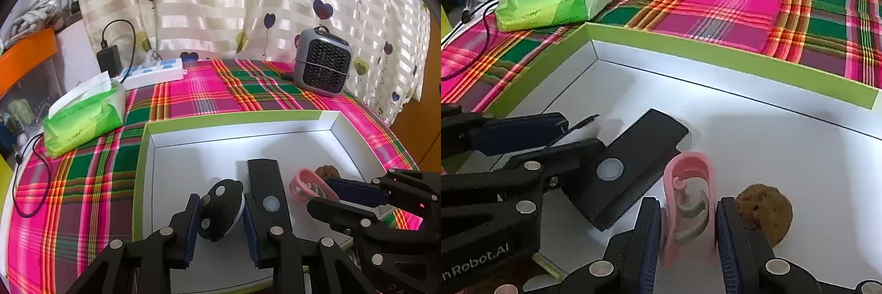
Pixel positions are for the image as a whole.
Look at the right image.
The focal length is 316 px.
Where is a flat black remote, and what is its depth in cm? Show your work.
Location: (630, 173)
Opposite edges: (577, 209), (676, 119)
Size in the image = √((676 − 577)² + (209 − 119)²) = 134 px
True size ≈ 6.6 cm
Distance from the camera = focal length × true size / size in the image = 316 × 6.6 / 134 = 15.6 cm
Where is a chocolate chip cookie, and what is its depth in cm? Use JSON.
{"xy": [765, 207], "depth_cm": 12.4}
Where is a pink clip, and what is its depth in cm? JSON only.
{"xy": [689, 204], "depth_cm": 12.7}
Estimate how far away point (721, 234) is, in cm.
10.2
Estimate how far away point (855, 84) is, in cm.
15.0
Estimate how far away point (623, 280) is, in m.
0.07
